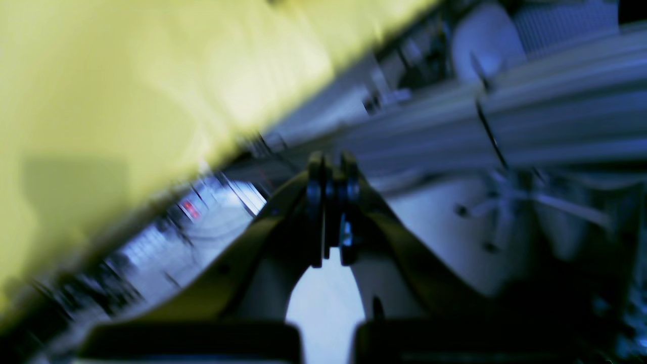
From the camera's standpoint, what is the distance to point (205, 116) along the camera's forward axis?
0.18m

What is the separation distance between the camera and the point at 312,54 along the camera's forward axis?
246 mm

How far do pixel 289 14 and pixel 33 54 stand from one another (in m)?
0.17

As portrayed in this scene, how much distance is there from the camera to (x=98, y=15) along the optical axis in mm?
161

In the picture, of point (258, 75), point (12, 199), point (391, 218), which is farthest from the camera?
point (258, 75)

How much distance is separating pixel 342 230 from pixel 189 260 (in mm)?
911

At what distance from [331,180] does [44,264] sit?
0.17m

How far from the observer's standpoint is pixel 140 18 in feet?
0.56

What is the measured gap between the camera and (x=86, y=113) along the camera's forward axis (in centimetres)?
15.3

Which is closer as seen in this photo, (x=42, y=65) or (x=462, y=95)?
(x=42, y=65)

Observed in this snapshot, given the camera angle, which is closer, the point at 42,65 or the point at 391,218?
the point at 391,218

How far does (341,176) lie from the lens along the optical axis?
10.3 centimetres

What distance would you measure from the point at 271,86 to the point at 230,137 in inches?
2.29

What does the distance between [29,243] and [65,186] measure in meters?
0.03

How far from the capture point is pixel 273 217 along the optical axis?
0.09 metres

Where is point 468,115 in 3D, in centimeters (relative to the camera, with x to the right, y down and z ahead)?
(11.0, -5.5, 21.7)

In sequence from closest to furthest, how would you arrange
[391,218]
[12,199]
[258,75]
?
[391,218] → [12,199] → [258,75]

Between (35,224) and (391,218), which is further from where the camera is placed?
(35,224)

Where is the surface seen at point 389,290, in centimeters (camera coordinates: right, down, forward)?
(1.6, 2.8, 7.3)

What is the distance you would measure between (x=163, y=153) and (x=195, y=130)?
0.081 feet

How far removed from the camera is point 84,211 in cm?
15.2

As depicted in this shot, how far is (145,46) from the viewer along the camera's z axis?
17.2cm

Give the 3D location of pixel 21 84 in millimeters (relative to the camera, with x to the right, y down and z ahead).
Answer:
(-164, -54, 143)
